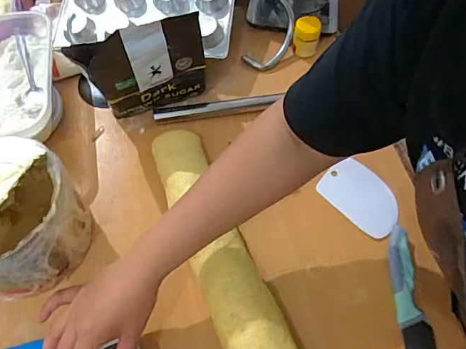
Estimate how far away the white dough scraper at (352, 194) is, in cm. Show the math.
Edge pixels: (329, 169), (395, 226)
True span ≈ 12.2 cm
Span in pixels = √((395 - 329)² + (226 - 169)²) = 87 px
Focal length ≈ 420 px
Depth = focal length · true span / span in pixels = 420 · 12.2 / 87 = 58.9 cm
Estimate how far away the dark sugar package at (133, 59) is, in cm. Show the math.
Edge pixels: (64, 55), (197, 13)
True span ≈ 20.1 cm
Span in pixels = √((197 - 64)² + (55 - 13)²) = 139 px
Depth = focal length · true span / span in pixels = 420 · 20.1 / 139 = 60.7 cm
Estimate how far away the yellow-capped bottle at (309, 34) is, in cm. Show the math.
Edge pixels: (310, 15), (303, 58)
True span ≈ 7.7 cm
Span in pixels = √((310 - 303)² + (58 - 15)²) = 44 px
Depth = focal length · true span / span in pixels = 420 · 7.7 / 44 = 73.5 cm
